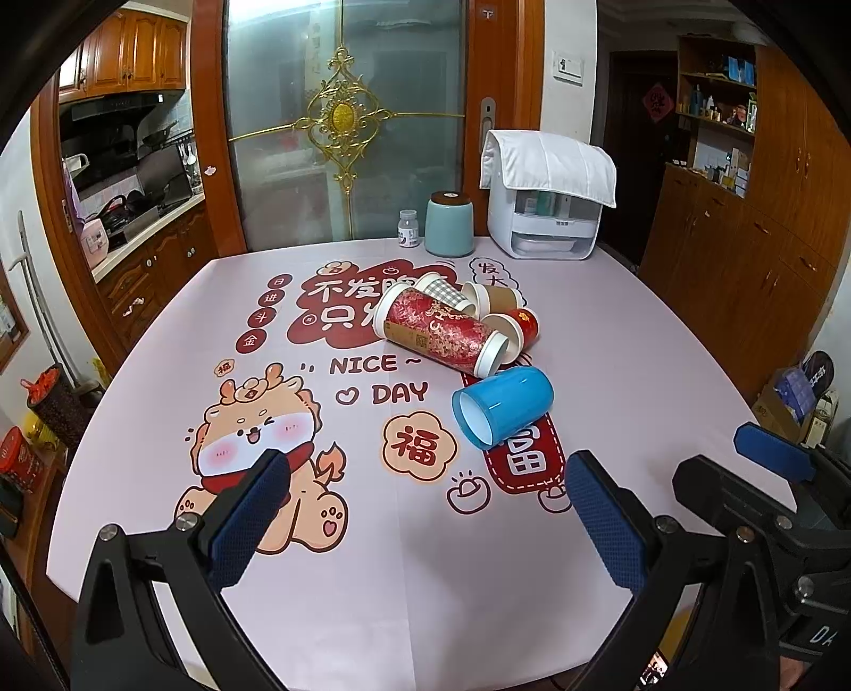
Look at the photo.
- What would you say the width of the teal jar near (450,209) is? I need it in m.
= 0.106
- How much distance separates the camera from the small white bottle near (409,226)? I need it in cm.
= 72.8
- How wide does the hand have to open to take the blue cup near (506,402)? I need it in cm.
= 6.6
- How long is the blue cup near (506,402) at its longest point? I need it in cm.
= 11.7
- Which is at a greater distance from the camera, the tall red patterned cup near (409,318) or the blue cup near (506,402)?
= tall red patterned cup
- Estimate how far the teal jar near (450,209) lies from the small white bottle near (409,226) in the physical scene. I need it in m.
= 0.126
